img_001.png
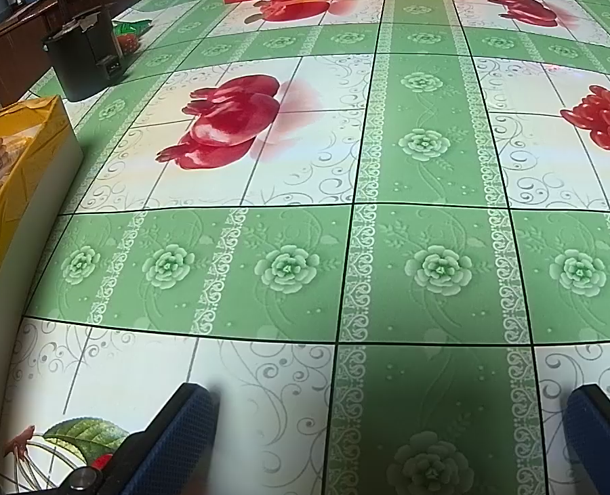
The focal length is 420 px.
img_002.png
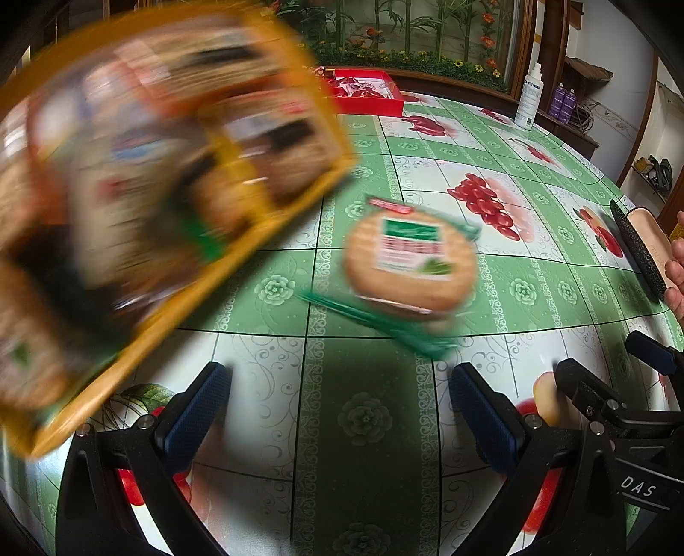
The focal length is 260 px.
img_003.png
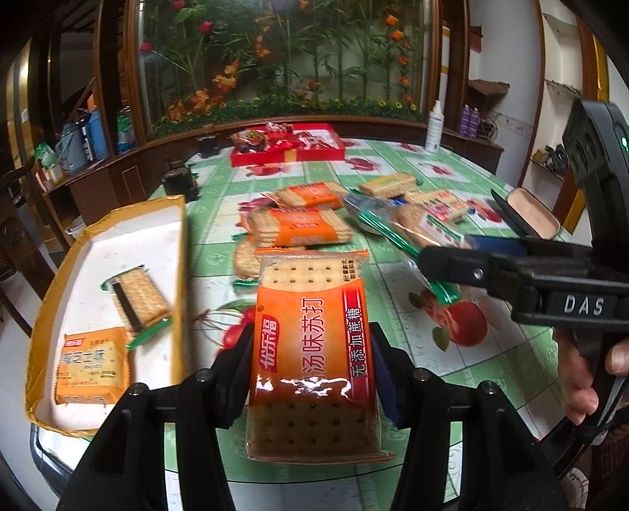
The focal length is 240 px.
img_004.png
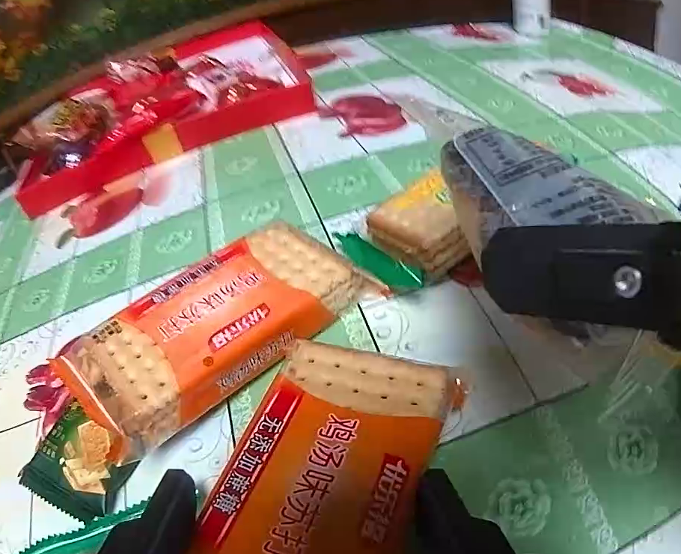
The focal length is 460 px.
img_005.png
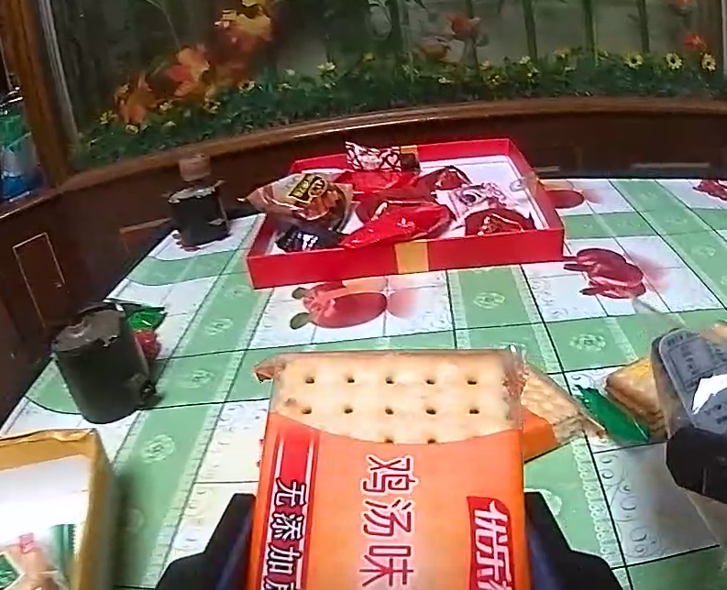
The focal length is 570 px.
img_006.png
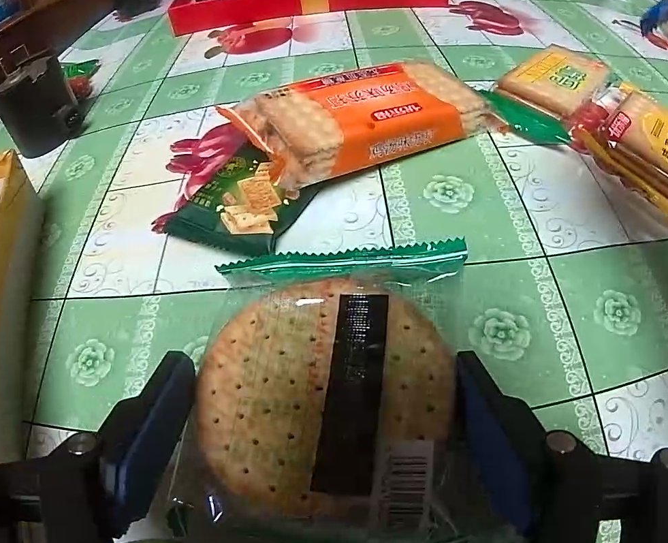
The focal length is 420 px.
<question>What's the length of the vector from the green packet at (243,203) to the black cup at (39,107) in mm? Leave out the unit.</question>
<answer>182</answer>
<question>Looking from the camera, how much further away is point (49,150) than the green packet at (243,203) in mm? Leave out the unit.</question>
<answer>66</answer>
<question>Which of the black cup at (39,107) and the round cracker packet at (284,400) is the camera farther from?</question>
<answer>black cup</answer>
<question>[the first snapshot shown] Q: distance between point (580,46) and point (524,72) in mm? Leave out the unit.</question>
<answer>93</answer>
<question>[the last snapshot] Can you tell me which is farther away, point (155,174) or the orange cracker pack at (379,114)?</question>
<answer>point (155,174)</answer>
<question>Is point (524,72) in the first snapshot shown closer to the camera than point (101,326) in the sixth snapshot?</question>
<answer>Nope.</answer>
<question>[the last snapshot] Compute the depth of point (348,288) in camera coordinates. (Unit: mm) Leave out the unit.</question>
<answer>129</answer>
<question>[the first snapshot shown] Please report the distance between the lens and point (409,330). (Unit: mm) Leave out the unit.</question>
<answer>124</answer>
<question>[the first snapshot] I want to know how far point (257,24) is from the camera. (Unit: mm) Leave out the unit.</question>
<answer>312</answer>
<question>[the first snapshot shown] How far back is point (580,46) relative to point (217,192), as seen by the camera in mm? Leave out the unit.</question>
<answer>61</answer>
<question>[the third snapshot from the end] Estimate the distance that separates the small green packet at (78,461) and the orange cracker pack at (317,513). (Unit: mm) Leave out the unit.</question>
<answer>106</answer>
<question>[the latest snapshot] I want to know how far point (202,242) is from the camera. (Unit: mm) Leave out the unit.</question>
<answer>166</answer>
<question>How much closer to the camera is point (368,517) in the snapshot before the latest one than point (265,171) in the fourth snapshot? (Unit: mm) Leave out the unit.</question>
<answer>196</answer>
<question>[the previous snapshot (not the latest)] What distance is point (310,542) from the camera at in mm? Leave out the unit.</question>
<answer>98</answer>
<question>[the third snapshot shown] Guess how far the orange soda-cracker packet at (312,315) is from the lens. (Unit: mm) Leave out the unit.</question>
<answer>112</answer>
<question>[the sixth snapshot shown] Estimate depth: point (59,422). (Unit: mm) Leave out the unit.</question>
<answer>125</answer>
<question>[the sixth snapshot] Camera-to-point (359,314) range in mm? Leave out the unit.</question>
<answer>123</answer>
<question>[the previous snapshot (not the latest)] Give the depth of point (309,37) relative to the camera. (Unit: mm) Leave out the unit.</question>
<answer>1222</answer>
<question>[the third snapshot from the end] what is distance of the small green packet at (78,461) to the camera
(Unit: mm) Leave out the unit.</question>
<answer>145</answer>
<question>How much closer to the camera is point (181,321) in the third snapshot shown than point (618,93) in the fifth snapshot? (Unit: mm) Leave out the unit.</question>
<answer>1073</answer>
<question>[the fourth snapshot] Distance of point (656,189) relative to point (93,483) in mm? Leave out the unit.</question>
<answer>333</answer>
